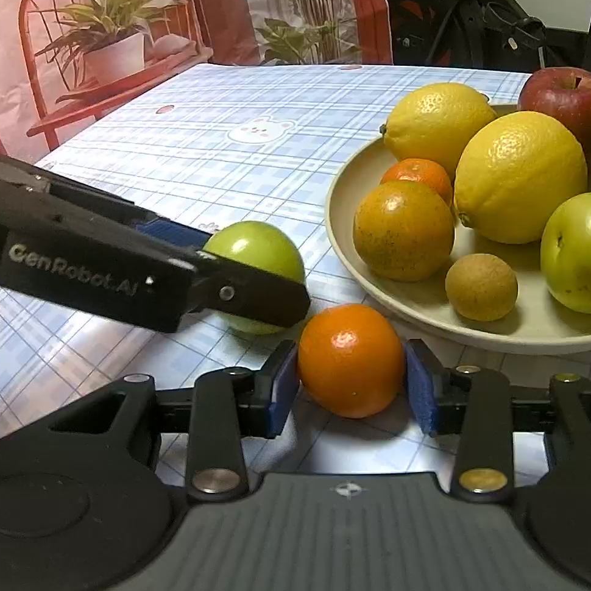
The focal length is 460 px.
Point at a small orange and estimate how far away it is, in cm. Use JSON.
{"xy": [350, 351], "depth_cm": 12.5}
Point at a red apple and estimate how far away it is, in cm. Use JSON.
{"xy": [573, 95], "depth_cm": 20.2}
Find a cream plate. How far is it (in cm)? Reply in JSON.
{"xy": [539, 324], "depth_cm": 16.4}
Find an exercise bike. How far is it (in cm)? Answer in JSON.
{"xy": [451, 13], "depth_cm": 105.0}
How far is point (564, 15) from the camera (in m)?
1.072
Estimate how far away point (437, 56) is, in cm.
120.1
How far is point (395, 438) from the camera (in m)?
0.144
